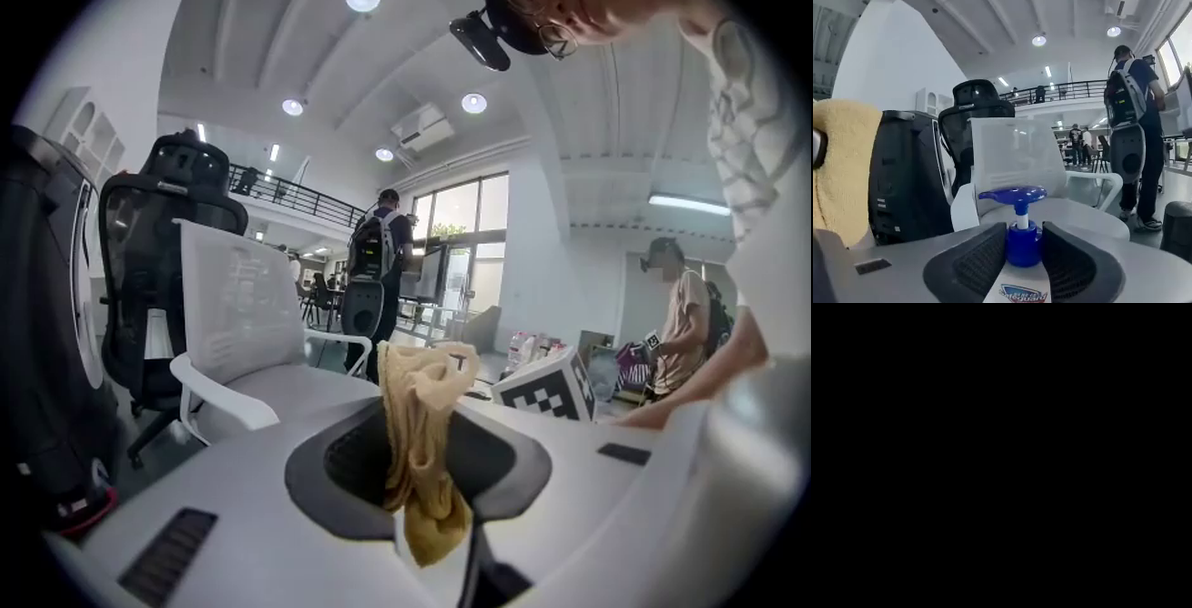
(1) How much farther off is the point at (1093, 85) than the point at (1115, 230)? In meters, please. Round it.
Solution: Approximately 4.2 m
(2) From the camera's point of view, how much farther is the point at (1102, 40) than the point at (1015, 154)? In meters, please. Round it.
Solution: Approximately 3.2 m
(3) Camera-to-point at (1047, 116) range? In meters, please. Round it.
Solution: Approximately 5.5 m
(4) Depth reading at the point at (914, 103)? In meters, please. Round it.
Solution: Approximately 2.2 m
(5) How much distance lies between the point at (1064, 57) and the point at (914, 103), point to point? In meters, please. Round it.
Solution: Approximately 5.8 m
